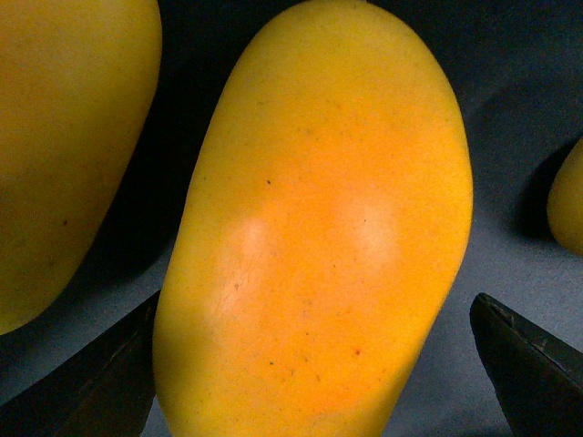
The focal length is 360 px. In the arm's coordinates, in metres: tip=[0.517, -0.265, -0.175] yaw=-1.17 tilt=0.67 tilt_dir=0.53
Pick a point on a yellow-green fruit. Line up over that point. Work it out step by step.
Yellow-green fruit: pixel (322, 240)
Spot straight below the gripper: (320, 304)
Offset right in the picture ≈ 0.001 m
Offset up in the picture ≈ 0.014 m
Picture right, in the arm's axes = (cos(yaw), sin(yaw)) = (cos(-1.17), sin(-1.17)) = (0.390, -0.921)
Picture up, in the arm's axes = (-sin(yaw), cos(yaw)) = (0.921, 0.390)
Move = offset right × picture right + offset up × picture up = 0.001 × (0.390, -0.921) + 0.014 × (0.921, 0.390) = (0.013, 0.005) m
New position = tip + move = (0.517, -0.265) + (0.013, 0.005) = (0.530, -0.260) m
Distance to move = √(0.013² + 0.005²) = 0.014 m
Lined up before moving (within 0.02 m)? 0.014 < 0.02, so yes
